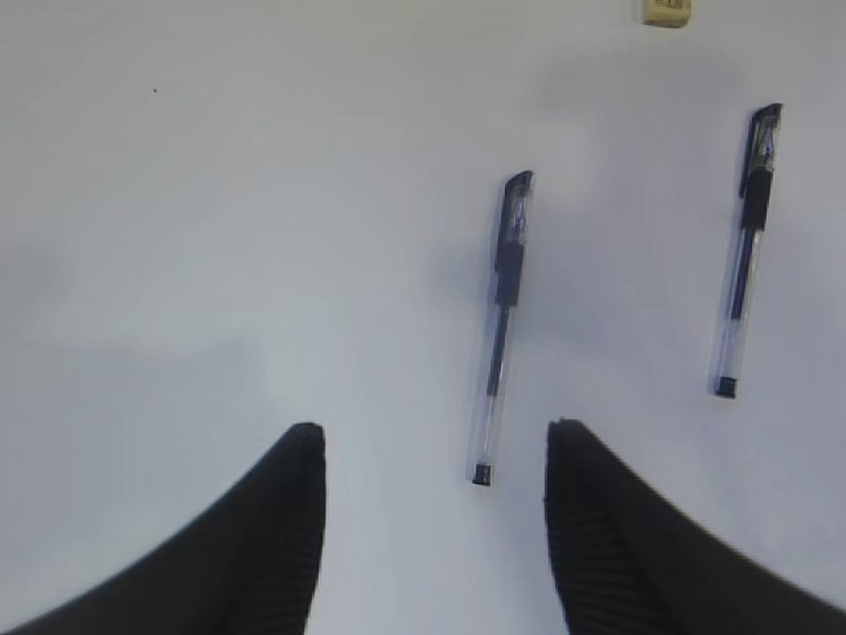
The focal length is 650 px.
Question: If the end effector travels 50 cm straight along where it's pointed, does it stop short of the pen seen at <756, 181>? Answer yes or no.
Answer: No.

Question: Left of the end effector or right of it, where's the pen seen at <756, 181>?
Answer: Right.

